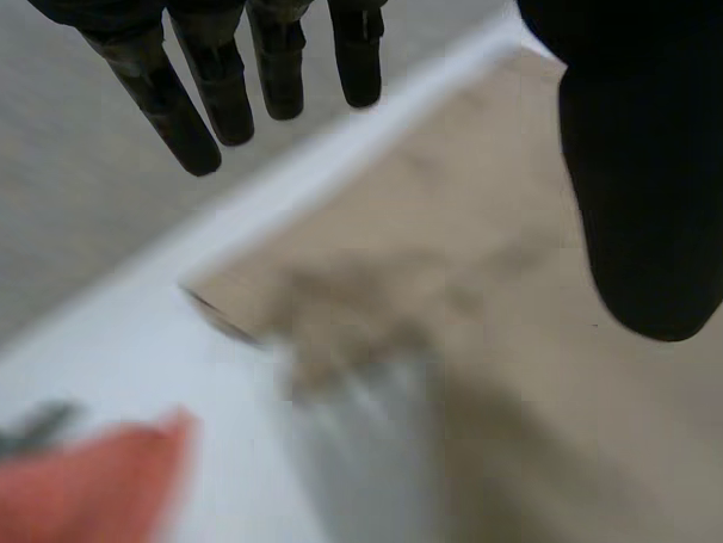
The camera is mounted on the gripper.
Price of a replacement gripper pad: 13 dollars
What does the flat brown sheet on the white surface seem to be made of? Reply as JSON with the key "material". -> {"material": "cardboard or brown paper"}
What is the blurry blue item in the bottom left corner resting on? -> It's orange-red, not blue; a white surface.
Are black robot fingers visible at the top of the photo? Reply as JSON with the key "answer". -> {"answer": "yes"}
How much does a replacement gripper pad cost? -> 13 dollars
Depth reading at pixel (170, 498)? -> roughly 10.8 in
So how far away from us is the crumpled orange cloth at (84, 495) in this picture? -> roughly 11.2 in
